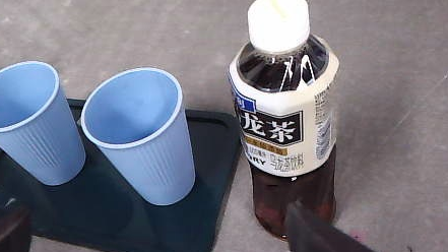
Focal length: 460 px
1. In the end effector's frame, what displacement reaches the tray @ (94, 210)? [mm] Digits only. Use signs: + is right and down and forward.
-59, 168, 256
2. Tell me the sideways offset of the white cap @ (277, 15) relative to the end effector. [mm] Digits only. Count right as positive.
60
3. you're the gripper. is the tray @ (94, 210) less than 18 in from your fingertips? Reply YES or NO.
YES
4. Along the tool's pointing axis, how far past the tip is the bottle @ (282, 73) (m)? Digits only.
0.130
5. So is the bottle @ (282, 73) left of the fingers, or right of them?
right
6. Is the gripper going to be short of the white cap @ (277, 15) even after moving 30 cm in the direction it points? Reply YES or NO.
NO
